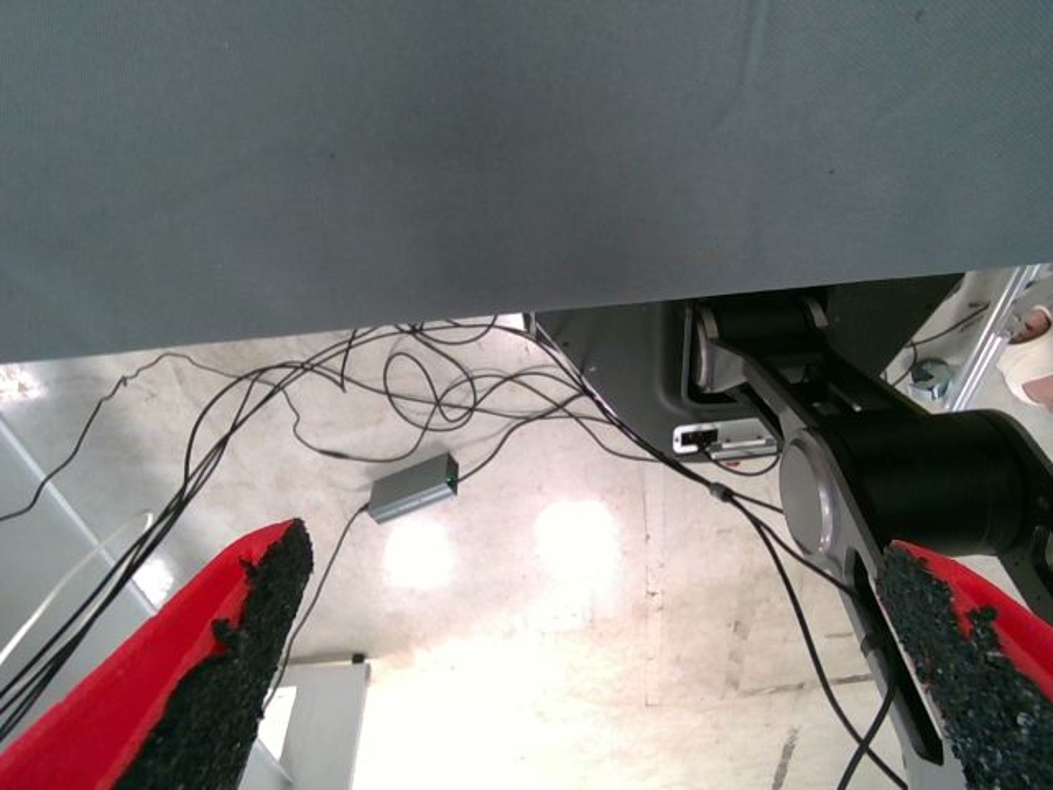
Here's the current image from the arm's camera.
The small grey box is approximately 0.10 m in width.
Taking its longest dimension, the small grey box measures about 0.21 m.
From the viewpoint of this photo, the small grey box is 1.41 m away.
